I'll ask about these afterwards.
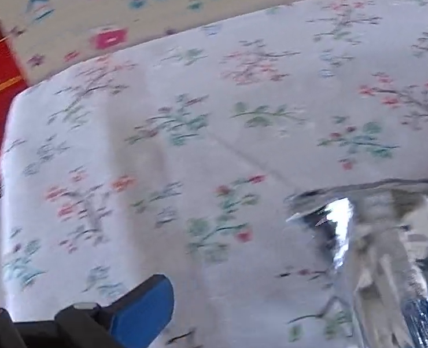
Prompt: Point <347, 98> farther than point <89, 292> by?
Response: 56 mm

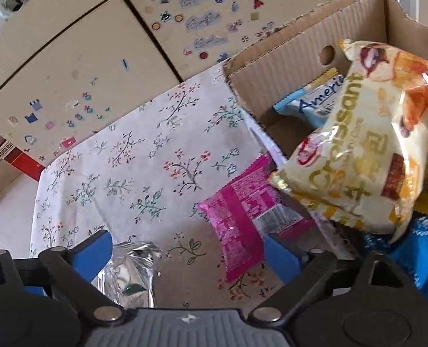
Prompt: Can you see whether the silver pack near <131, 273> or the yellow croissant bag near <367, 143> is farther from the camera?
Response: the silver pack

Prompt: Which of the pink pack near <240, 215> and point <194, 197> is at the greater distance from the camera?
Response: point <194, 197>

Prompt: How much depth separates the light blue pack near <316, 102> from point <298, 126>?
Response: 31 mm

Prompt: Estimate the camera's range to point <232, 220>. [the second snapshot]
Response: 189 mm

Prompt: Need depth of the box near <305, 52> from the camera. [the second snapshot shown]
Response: 196 mm

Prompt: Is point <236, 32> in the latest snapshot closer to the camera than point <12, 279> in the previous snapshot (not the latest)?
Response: no

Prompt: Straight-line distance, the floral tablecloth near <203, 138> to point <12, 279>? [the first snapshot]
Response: 136 mm

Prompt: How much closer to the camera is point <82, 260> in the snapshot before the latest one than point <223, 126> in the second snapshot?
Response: 66 mm

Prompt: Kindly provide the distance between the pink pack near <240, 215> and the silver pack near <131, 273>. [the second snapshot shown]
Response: 96 mm

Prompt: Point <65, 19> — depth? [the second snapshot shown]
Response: 230 mm

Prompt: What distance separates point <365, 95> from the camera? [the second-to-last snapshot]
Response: 254 mm

